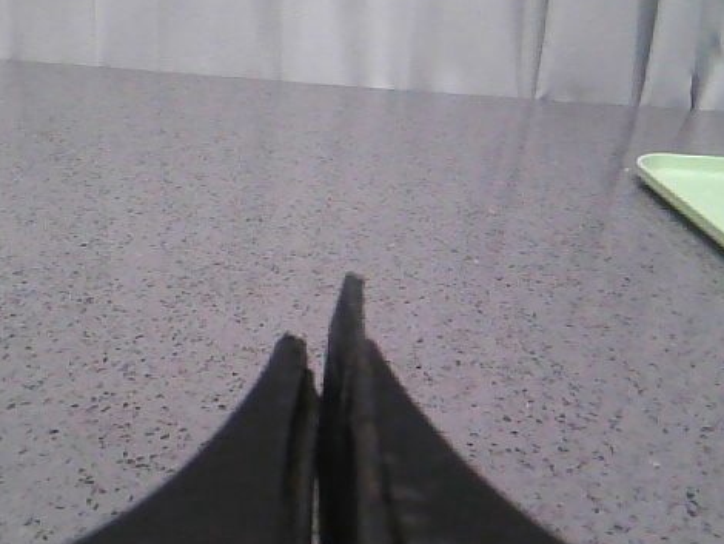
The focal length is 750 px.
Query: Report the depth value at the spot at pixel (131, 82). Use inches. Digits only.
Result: 27.1
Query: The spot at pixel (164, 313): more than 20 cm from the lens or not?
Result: Yes
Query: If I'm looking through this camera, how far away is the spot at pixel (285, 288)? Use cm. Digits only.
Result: 34.7
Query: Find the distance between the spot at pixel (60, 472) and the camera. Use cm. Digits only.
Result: 22.9
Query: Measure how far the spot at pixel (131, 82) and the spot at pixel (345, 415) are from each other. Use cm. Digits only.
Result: 65.6
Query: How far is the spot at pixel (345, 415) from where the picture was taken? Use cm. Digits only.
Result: 9.9
